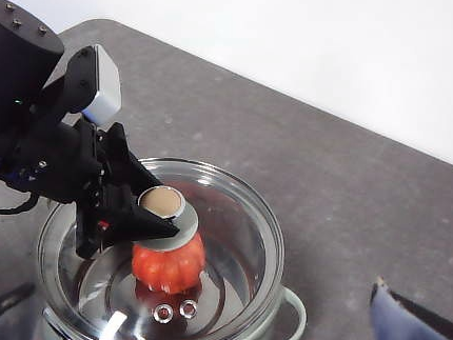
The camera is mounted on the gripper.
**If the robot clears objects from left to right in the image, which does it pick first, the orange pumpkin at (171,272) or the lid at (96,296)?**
the lid

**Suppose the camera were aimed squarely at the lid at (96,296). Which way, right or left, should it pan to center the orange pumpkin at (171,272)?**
right

